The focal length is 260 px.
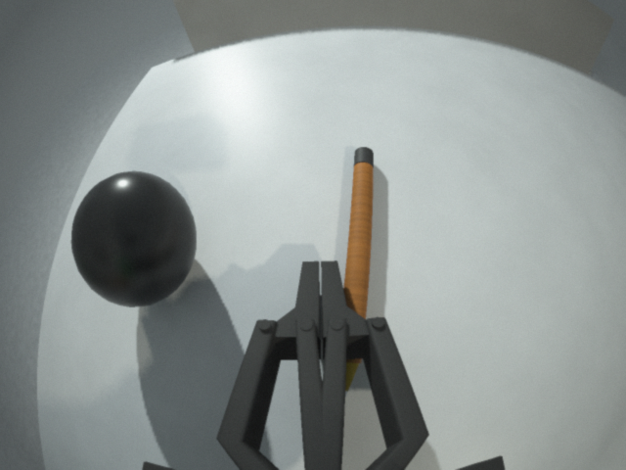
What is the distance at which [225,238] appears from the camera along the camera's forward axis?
15.4 cm

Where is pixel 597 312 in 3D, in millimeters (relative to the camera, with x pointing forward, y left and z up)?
(100, -198, -54)

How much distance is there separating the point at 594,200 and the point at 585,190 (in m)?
0.013

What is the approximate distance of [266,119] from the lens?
0.644 feet

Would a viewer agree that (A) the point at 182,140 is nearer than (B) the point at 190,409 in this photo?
No

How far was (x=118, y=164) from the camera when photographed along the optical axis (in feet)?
0.668

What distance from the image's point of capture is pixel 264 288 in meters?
0.138

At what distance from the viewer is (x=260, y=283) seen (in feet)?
0.457

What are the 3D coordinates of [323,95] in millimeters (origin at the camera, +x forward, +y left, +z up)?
(203, -9, 119)

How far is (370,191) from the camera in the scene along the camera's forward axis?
0.144 m

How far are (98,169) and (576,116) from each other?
552mm

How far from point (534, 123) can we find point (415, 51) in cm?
15.2

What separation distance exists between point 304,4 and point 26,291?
8.720ft

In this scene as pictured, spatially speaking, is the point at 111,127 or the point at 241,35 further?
the point at 241,35

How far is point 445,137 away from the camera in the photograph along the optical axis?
0.171m

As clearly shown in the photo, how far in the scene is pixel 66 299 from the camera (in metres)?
0.147

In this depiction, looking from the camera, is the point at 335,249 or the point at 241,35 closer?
the point at 335,249

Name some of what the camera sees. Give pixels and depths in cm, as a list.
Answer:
- marker (359, 243): 13.0 cm
- ball (134, 239): 9.1 cm
